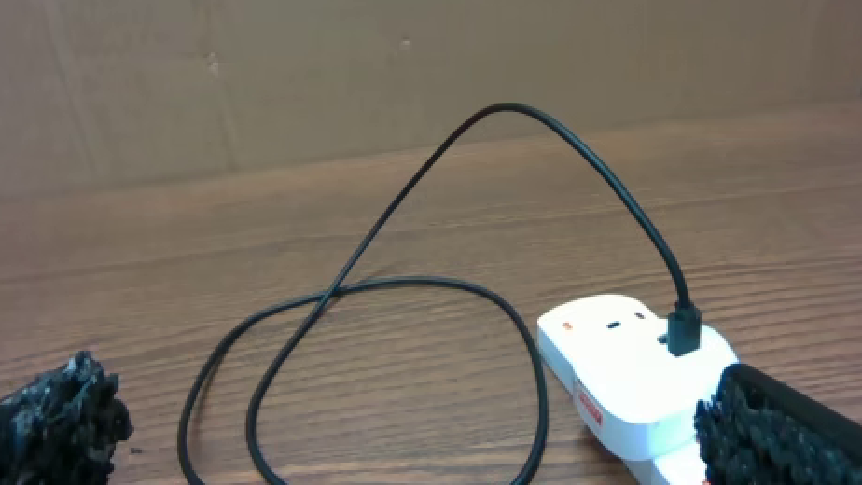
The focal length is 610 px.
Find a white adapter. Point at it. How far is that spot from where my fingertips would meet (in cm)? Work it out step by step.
Where the fingertips would meet: at (420, 398), depth ~ 9.5 cm
White adapter: at (637, 387), depth ~ 26.9 cm
Ahead = object depth - fingertip depth = 26.9 - 9.5 = 17.4 cm
Right of the fingertips ~ 9.6 cm
Down from the fingertips ~ 5.9 cm
Distance = sqrt(ahead**2 + right**2 + down**2) = sqrt(17.4**2 + 9.6**2 + 5.9**2) = 20.7 cm
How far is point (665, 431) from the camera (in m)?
0.258
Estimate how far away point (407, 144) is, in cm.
65.2
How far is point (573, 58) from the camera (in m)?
0.624
